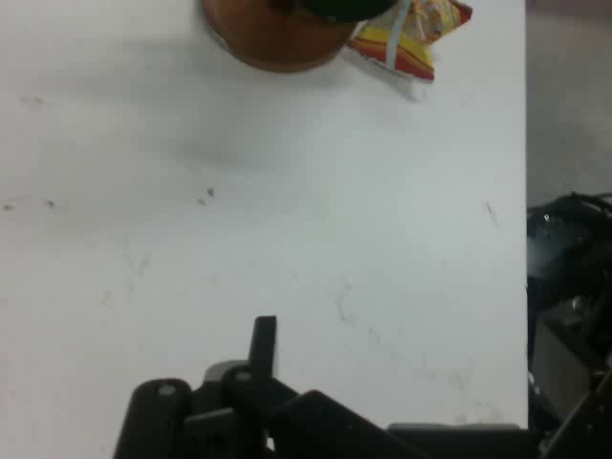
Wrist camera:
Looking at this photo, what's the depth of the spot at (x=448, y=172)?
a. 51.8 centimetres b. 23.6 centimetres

a.

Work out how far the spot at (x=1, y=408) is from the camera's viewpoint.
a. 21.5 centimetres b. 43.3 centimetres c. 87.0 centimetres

b.

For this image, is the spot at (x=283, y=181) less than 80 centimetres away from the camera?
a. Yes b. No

a.

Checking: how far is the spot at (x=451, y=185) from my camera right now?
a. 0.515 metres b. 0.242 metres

a.

